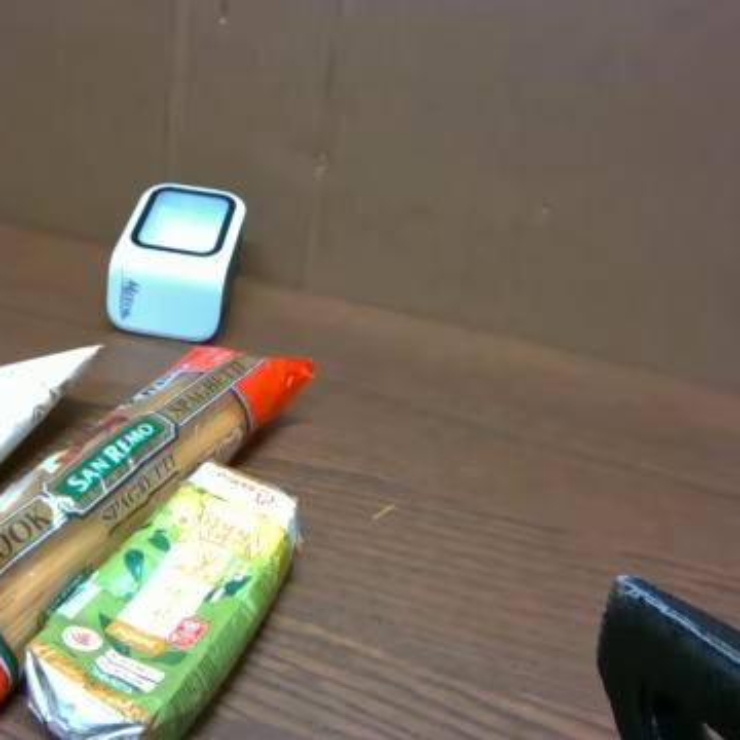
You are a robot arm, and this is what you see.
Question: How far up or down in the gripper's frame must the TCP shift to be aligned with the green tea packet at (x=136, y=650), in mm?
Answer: 125 down

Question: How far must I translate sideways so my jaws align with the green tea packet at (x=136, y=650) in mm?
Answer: 51 left

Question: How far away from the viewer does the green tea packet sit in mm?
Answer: 244

